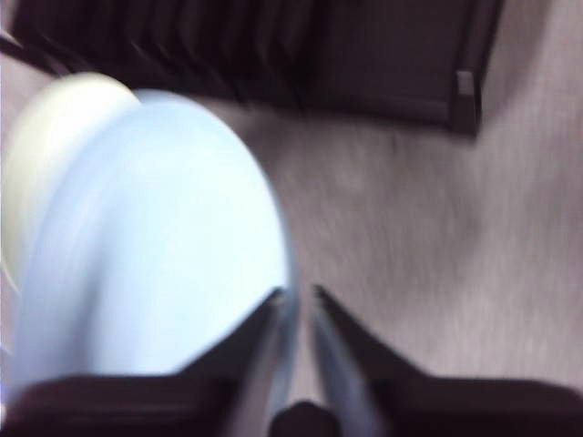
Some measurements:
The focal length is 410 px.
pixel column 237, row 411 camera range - 7.3 centimeters
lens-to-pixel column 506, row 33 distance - 25.1 centimeters
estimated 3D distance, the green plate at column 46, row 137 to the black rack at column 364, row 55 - 23.6 centimeters
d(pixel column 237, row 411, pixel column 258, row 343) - 2.0 centimeters
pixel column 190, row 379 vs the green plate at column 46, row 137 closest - Pixel column 190, row 379
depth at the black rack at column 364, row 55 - 28.1 centimeters
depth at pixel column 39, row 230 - 20.8 centimeters
